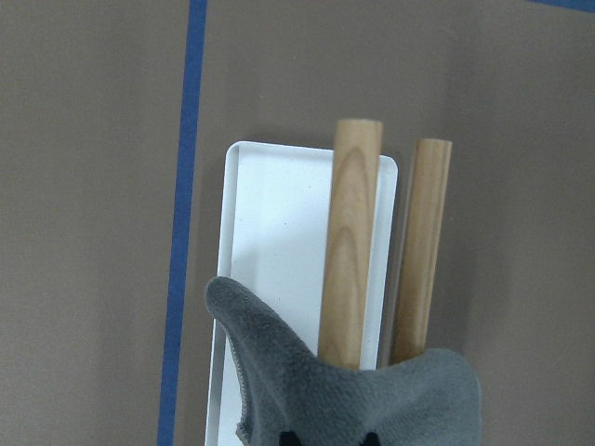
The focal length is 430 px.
Query: How far is the point at (452, 284) from me, looking through this camera? Roughly is fine. Reply in plain English.
Result: The image puts the point at (452, 284) at a depth of 29 centimeters.
Query: Which is at less depth: the point at (566, 405) or the point at (270, 430)? Reply in plain English.
Result: Out of the point at (566, 405) and the point at (270, 430), closest to the camera is the point at (270, 430).
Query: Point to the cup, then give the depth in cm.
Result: I can't tell, because I don't see any cup.
Query: Point to any rods, then give the depth in cm.
Result: (351, 241), 16 centimeters
